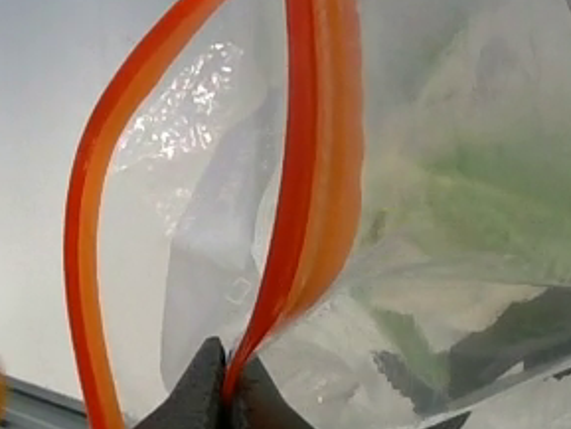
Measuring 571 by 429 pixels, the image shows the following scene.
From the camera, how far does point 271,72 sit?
1.274ft

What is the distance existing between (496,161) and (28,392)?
358 mm

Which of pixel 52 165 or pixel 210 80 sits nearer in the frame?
pixel 210 80

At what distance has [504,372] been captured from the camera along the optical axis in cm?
34.1

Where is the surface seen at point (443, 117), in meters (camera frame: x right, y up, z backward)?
(0.067, 0.042, -0.344)

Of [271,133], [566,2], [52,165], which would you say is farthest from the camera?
[52,165]

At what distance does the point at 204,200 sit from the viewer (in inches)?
16.78

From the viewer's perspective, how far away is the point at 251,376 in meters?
0.14

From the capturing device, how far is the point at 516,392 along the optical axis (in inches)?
13.60

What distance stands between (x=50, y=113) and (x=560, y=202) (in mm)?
295

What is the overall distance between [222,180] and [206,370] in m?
0.28

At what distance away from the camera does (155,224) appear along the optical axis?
1.459 ft

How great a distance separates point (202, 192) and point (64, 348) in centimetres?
16.2

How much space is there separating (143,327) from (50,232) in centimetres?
8.8

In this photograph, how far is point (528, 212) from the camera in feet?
1.06

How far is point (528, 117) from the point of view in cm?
33.3

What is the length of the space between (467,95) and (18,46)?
27.2 cm

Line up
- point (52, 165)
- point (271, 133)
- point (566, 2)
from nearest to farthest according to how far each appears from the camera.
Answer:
1. point (566, 2)
2. point (271, 133)
3. point (52, 165)

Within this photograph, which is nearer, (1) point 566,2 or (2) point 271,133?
(1) point 566,2

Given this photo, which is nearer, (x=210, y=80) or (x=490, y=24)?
(x=490, y=24)

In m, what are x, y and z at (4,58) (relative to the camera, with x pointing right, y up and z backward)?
(-0.172, 0.097, -0.473)

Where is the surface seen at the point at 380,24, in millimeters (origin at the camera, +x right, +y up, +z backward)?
(41, 85, -358)

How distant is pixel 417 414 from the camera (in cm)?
36.0
